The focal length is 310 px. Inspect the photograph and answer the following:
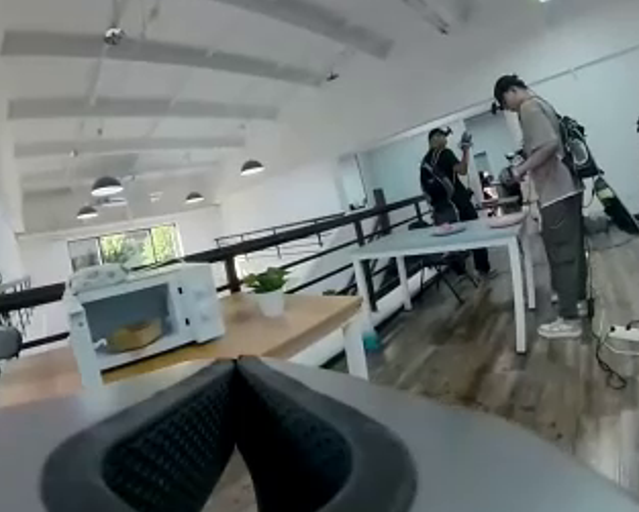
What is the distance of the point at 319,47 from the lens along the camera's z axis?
430.3 cm

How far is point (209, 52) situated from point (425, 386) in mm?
4612

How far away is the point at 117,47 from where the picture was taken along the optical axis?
2728mm

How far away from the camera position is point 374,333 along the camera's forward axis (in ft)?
8.12

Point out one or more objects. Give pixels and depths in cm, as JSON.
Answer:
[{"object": "container", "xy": [133, 339], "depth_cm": 83.2}]

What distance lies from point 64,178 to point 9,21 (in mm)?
3515

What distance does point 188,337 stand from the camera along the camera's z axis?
0.94 metres

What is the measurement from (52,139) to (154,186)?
2210mm

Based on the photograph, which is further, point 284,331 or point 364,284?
point 364,284

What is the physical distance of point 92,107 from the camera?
3.58 meters

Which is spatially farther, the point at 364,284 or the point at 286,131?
the point at 286,131

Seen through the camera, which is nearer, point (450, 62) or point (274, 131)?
point (450, 62)

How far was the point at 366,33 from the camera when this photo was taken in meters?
4.19

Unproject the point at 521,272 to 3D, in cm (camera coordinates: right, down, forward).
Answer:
(122.6, 12.6, 183.9)

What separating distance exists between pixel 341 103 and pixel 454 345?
4825mm

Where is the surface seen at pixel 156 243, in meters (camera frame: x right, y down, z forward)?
(-3.120, -0.172, 5.440)

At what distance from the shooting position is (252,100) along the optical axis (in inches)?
215.59

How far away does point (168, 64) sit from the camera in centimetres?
333.0
